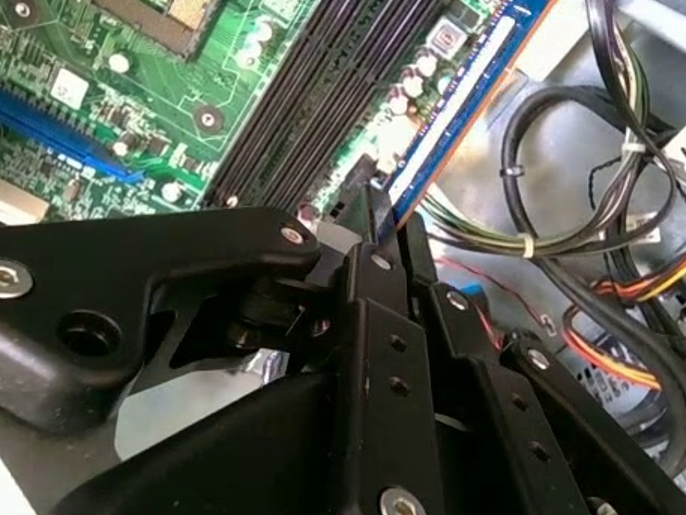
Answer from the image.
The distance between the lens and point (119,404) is 0.072 metres.
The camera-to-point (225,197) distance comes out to 0.252 metres.
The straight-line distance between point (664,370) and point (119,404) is 0.194 metres.
